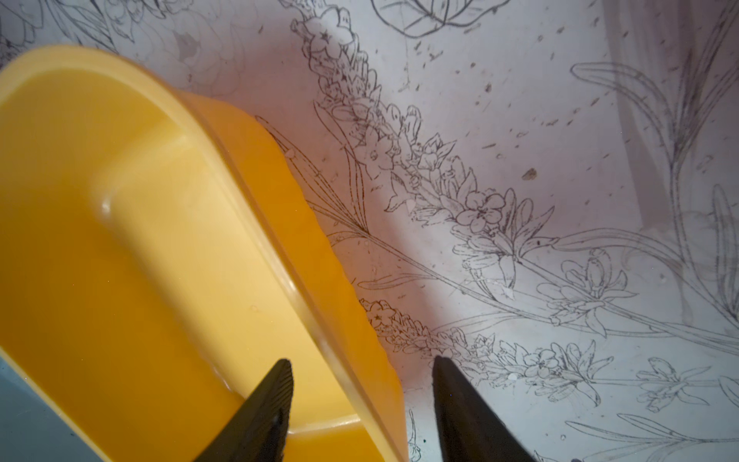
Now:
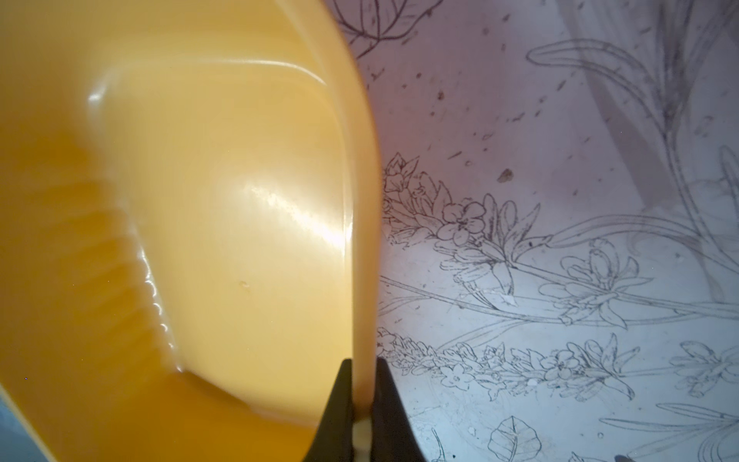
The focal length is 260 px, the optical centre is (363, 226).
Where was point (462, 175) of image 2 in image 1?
[491, 166]
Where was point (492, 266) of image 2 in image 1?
[500, 257]
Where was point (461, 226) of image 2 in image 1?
[480, 215]
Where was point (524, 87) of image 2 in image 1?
[563, 96]
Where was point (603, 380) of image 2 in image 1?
[576, 384]
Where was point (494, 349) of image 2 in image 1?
[485, 339]
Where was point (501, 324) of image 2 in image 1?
[496, 315]
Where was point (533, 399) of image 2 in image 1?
[510, 393]
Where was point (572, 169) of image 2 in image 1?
[589, 180]
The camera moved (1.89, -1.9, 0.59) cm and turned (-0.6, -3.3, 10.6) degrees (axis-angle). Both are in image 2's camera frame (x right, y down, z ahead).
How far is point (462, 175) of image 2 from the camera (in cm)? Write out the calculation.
In image 1: (491, 166)
Lens distortion: small
Without the rotation = (491, 166) rotated by (0.6, 3.3, -10.6) degrees = (496, 137)
Shift in y = 137 - 175 = -38 px
Pixels from centre = 137 - 226 = -89 px
Depth = (focal length * move down - pixels from centre * move ahead) / shift = (260 * (-1.9) - (-89) * 0.59) / (-38) = (-494 - (-52.51)) / (-38) = -441.49 / (-38) = 11.6 cm
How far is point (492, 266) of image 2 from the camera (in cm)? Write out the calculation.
In image 1: (500, 257)
Lens distortion: small
Without the rotation = (500, 257) rotated by (0.6, 3.3, -10.6) degrees = (523, 227)
Shift in y = 227 - 266 = -39 px
Pixels from centre = 227 - 226 = 1 px
Depth = (focal length * move down - pixels from centre * move ahead) / shift = (260 * (-1.9) - 1 * 0.59) / (-39) = (-494 - 0.59) / (-39) = -494.59 / (-39) = 12.7 cm
